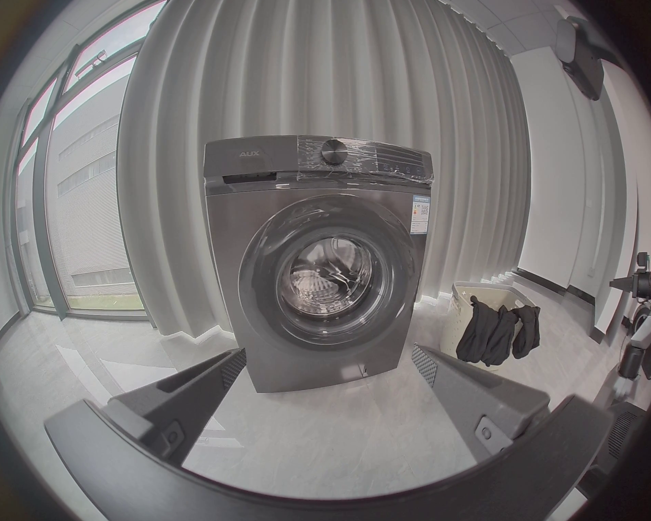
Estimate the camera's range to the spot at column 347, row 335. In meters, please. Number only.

0.513

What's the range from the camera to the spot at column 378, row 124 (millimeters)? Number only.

725

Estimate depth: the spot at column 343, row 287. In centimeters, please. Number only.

57.6

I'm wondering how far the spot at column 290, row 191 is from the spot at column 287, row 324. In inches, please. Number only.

13.3

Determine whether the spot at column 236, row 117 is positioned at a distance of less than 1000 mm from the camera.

yes

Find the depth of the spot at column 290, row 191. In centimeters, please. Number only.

37.4

